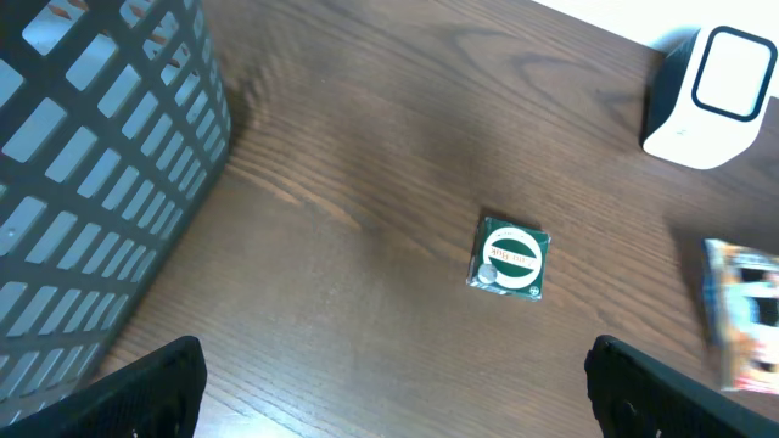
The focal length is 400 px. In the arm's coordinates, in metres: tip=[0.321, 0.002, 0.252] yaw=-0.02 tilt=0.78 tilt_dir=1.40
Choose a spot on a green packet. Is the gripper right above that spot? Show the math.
Green packet: pixel (509, 245)
Spot straight below the gripper: (347, 350)
Offset right in the picture ≈ 0.141 m
Offset up in the picture ≈ 0.092 m
Picture right, in the arm's axes = (cos(yaw), sin(yaw)) = (cos(-0.02), sin(-0.02)) = (1.000, -0.020)
Picture up, in the arm's axes = (-sin(yaw), cos(yaw)) = (0.020, 1.000)
Move = offset right × picture right + offset up × picture up = 0.141 × (1.000, -0.020) + 0.092 × (0.020, 1.000) = (0.143, 0.089) m
Goal = tip + move = (0.321, 0.002) + (0.143, 0.089) = (0.464, 0.091) m
Length of the move = √(0.143² + 0.089²) = 0.168 m
Lined up (within 0.02 m)? 0.168 ≥ 0.02, so no
